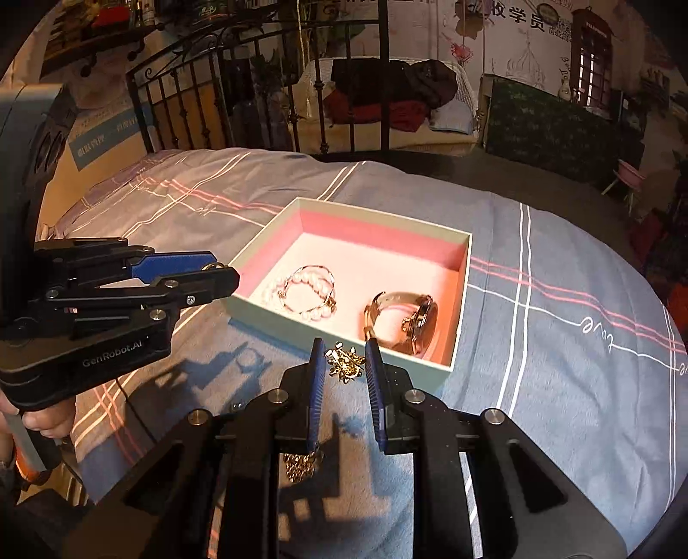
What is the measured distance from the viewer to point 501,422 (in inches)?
2.40

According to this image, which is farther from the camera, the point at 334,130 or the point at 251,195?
the point at 334,130

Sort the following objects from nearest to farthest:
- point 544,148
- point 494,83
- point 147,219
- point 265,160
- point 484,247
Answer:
1. point 484,247
2. point 147,219
3. point 265,160
4. point 494,83
5. point 544,148

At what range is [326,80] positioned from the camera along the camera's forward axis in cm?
137.2

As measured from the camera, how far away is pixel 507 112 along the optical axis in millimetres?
1571

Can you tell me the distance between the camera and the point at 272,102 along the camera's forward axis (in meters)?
1.93

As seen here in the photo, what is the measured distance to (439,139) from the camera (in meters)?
1.20

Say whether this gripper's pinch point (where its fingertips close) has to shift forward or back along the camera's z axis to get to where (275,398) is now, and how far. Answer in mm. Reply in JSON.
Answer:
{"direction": "back", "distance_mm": 52}

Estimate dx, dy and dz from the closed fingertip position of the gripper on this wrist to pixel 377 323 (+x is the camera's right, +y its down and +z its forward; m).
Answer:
(0.029, 0.004, 0.104)

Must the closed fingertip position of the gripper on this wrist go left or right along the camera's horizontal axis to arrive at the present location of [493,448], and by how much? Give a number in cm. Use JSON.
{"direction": "right", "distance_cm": 4.0}

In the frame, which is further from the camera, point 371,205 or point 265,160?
point 265,160

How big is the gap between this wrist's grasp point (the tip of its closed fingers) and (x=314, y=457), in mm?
92

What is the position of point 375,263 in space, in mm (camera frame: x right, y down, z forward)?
(34, -15, 286)

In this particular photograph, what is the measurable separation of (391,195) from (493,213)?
161mm

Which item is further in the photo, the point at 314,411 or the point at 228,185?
the point at 228,185

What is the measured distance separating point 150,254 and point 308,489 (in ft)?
0.59

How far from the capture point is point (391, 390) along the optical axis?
87 millimetres

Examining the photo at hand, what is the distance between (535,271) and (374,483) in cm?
28.6

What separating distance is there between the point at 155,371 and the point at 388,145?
0.96 metres

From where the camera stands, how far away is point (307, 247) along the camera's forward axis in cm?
31.2

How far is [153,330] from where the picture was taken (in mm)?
78

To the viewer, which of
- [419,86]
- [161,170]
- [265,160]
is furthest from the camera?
[419,86]

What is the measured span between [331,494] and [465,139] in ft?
4.93

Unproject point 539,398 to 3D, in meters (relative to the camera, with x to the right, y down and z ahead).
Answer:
(0.166, 0.102, 0.160)

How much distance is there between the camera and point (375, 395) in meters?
0.09

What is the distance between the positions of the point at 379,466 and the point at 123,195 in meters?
0.88

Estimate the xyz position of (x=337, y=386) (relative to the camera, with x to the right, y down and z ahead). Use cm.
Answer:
(-0.4, 8.4, 19.2)
